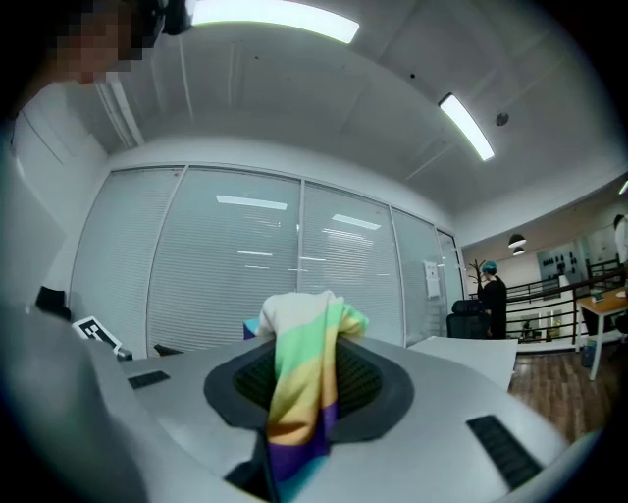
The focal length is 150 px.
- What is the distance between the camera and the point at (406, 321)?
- 1.3 meters.
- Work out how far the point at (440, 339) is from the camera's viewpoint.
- 1.2 meters.
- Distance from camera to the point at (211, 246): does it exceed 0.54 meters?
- Yes.
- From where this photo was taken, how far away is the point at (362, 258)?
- 1.3 meters.
